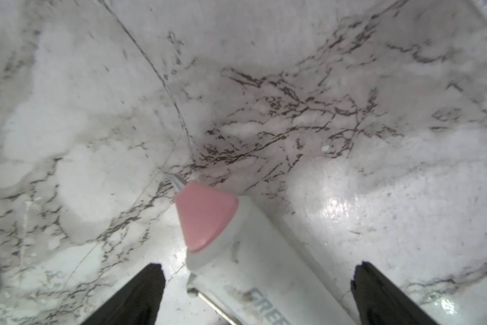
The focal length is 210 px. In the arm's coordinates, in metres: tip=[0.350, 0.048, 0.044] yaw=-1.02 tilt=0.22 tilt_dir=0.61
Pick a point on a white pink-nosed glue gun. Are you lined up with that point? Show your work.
White pink-nosed glue gun: at (258, 285)
Spot straight below the gripper: (259, 277)
Offset right in the image ≈ 0.000 m
Offset up in the image ≈ 0.001 m
Image right, in the arm's axes = (cos(yaw), sin(yaw)) = (cos(-1.02), sin(-1.02)) = (0.523, -0.852)
Image up, in the arm's axes = (-sin(yaw), cos(yaw)) = (0.852, 0.523)
Move = offset right × image right + offset up × image up = 0.000 × (0.523, -0.852) + 0.001 × (0.852, 0.523) = (0.001, 0.001) m
Target = tip + move = (0.350, 0.048) + (0.001, 0.001) = (0.351, 0.049) m
Distance to move = √(0.001² + 0.001²) = 0.001 m
Lined up (within 0.02 m)? 0.001 < 0.02, so yes
